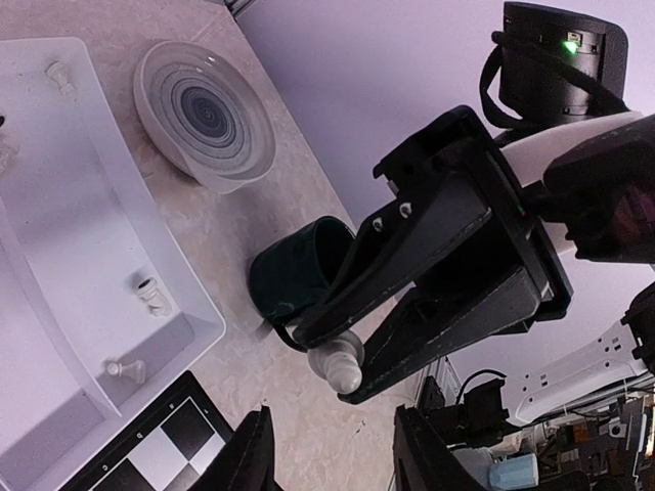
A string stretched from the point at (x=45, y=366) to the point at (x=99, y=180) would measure six inches.
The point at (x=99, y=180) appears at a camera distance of nine inches.
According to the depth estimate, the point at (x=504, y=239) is five inches from the camera.
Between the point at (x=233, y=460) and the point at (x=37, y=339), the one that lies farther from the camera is the point at (x=37, y=339).
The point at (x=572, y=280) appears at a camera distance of twenty-one inches.
